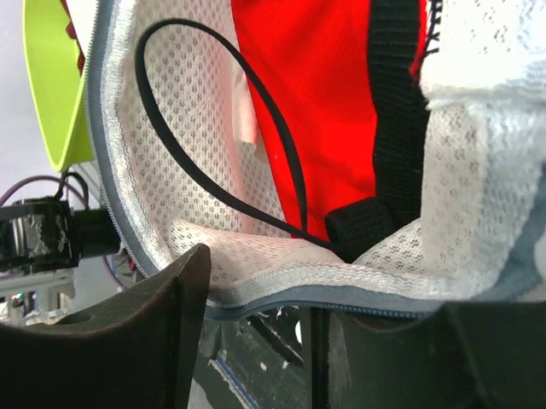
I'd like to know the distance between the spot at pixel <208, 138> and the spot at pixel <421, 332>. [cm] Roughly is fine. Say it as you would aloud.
Fourteen centimetres
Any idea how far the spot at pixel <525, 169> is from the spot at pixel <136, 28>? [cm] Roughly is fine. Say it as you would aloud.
Fourteen centimetres
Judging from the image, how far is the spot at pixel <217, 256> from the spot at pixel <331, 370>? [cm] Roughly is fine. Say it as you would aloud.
Seven centimetres
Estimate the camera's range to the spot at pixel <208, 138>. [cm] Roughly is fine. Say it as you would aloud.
Seventeen centimetres
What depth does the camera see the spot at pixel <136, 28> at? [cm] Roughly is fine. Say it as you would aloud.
Fourteen centimetres
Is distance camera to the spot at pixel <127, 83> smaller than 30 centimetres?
Yep
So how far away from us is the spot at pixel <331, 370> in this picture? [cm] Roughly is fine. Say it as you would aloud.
Seven centimetres
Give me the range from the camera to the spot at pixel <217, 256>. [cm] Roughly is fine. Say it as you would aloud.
Fourteen centimetres
